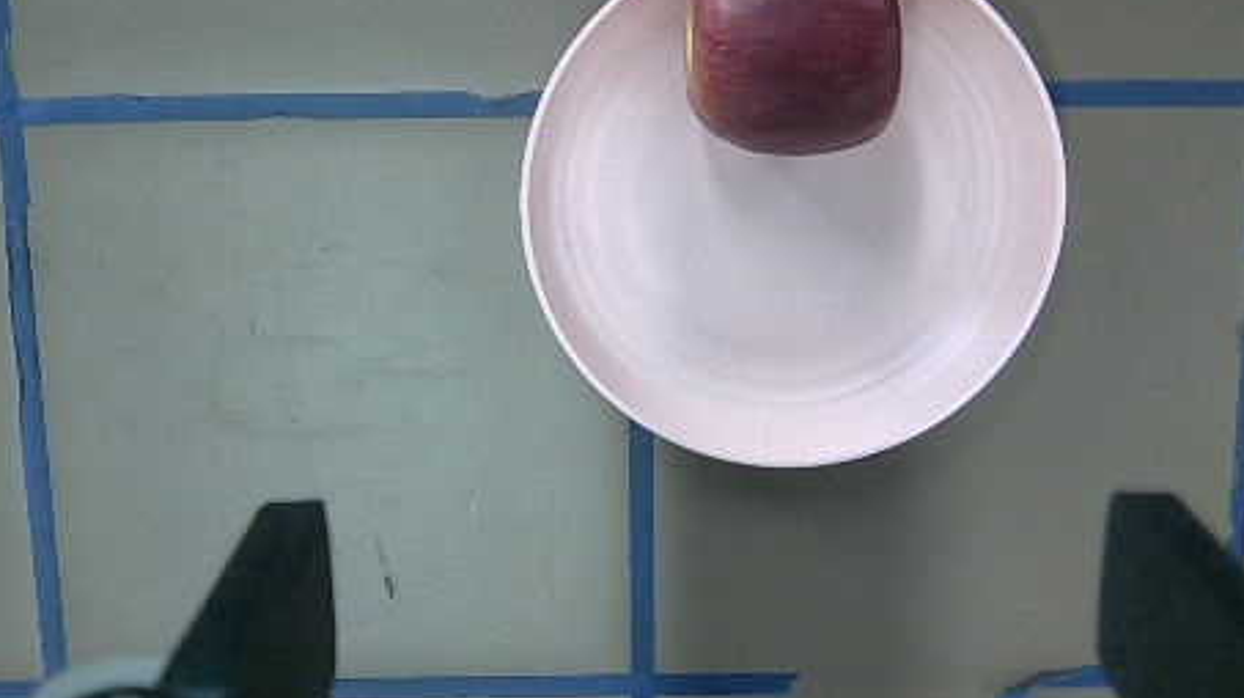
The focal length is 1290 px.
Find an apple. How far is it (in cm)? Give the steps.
Location: (797, 26)
Edges: (687, 41), (899, 41)
Size in the image = 899 - 687 = 212 px
Actual size ≈ 6.7 cm
Distance from the camera = focal length · actual size / size in the image = 1290 · 6.7 / 212 = 40.8 cm
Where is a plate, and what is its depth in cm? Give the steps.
Location: (778, 309)
Edges: (520, 201), (1064, 201)
Size in the image = 1064 - 520 = 544 px
Actual size ≈ 19.8 cm
Distance from the camera = focal length · actual size / size in the image = 1290 · 19.8 / 544 = 47.0 cm
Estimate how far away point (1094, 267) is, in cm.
49.7
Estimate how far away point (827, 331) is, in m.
0.493
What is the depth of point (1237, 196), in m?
0.492
